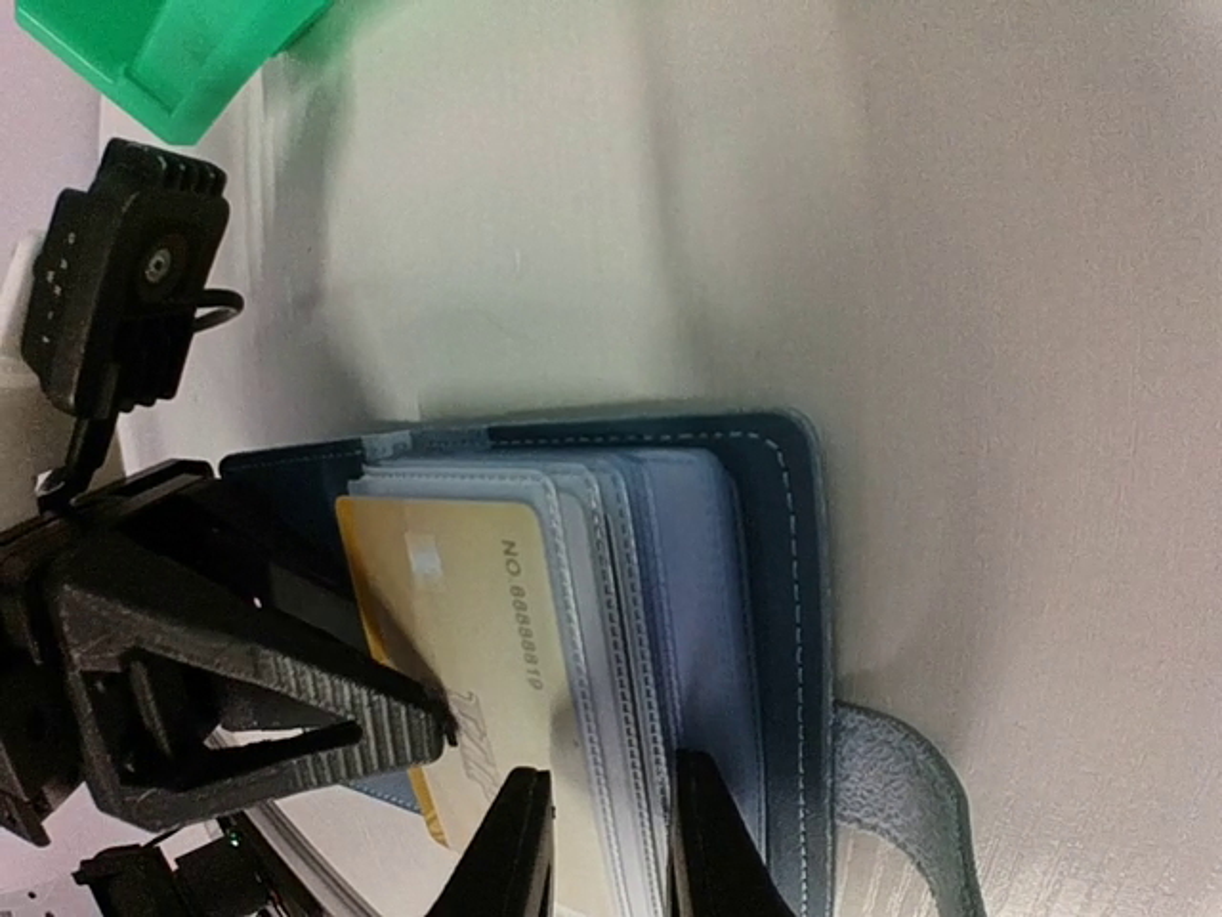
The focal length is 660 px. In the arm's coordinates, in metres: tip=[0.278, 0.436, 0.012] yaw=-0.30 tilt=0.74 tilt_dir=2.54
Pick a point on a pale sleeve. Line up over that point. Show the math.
Pale sleeve: pixel (596, 631)
Where the gripper would land: (593, 794)
Gap right in the image ≈ 0.001 m
Gap up in the image ≈ 0.031 m
Image right, in the arm's axes = (cos(yaw), sin(yaw)) = (cos(-0.30), sin(-0.30)) = (0.955, -0.296)
Image up, in the arm's axes = (-sin(yaw), cos(yaw)) = (0.296, 0.955)
Move = gap right × image right + gap up × image up = 0.001 × (0.955, -0.296) + 0.031 × (0.296, 0.955) = (0.010, 0.029) m
New position = tip + move = (0.278, 0.436) + (0.010, 0.029) = (0.288, 0.465) m
Length of the move = √(0.010² + 0.029²) = 0.031 m
Lined up already (within 0.02 m)? 0.031 ≥ 0.02, so no
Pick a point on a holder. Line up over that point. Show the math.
Holder: pixel (787, 574)
Where the gripper would land: (593, 794)
Gap right in the image ≈ 0.021 m
Gap up in the image ≈ 0.039 m
Image right, in the arm's axes = (cos(yaw), sin(yaw)) = (cos(-0.30), sin(-0.30)) = (0.955, -0.296)
Image up, in the arm's axes = (-sin(yaw), cos(yaw)) = (0.296, 0.955)
Move = gap right × image right + gap up × image up = 0.021 × (0.955, -0.296) + 0.039 × (0.296, 0.955) = (0.032, 0.031) m
New position = tip + move = (0.278, 0.436) + (0.032, 0.031) = (0.310, 0.467) m
Length of the move = √(0.032² + 0.031²) = 0.045 m
Lined up already (within 0.02 m)? 0.045 ≥ 0.02, so no
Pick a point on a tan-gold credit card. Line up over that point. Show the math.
Tan-gold credit card: pixel (464, 621)
Where the gripper would land: (593, 794)
Gap right in the image ≈ -0.026 m
Gap up in the image ≈ 0.023 m
Image right, in the arm's axes = (cos(yaw), sin(yaw)) = (cos(-0.30), sin(-0.30)) = (0.955, -0.296)
Image up, in the arm's axes = (-sin(yaw), cos(yaw)) = (0.296, 0.955)
Move = gap right × image right + gap up × image up = -0.026 × (0.955, -0.296) + 0.023 × (0.296, 0.955) = (-0.018, 0.030) m
New position = tip + move = (0.278, 0.436) + (-0.018, 0.030) = (0.260, 0.466) m
Length of the move = √((-0.018)² + 0.030²) = 0.035 m
Lined up already (within 0.02 m)? 0.035 ≥ 0.02, so no
